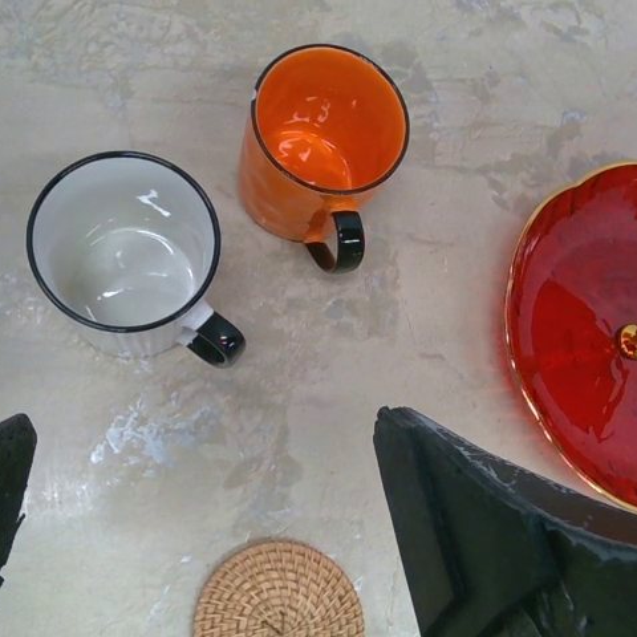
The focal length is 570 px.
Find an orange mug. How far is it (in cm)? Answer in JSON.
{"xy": [327, 136], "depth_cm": 37.9}
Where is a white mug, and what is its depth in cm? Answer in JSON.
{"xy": [124, 224], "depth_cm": 34.4}
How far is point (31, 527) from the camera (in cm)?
32.1
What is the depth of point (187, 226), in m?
0.31
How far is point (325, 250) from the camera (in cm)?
33.6
